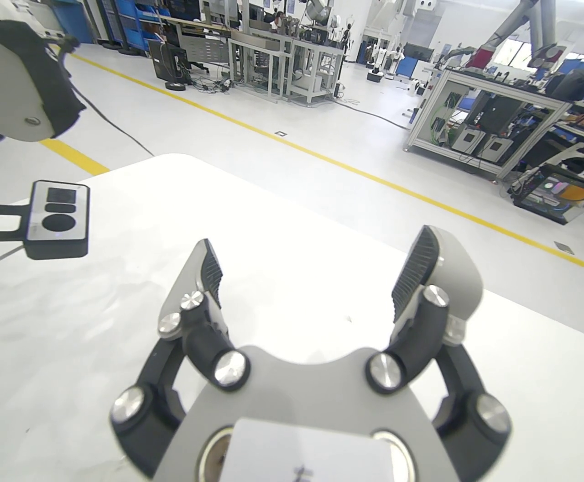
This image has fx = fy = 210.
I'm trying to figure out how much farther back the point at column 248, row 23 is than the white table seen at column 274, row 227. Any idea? It's 2.88m deeper.
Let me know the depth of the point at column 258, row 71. About 3.62m.
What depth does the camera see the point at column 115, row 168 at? I'd estimate 1.44m.
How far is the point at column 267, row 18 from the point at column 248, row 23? That's roughly 0.34m.
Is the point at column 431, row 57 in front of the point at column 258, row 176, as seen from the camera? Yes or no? no
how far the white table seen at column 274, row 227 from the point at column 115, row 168 Close to 1.73m.
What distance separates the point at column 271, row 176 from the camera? Estimated at 1.76m.
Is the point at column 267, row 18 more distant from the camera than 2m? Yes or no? yes
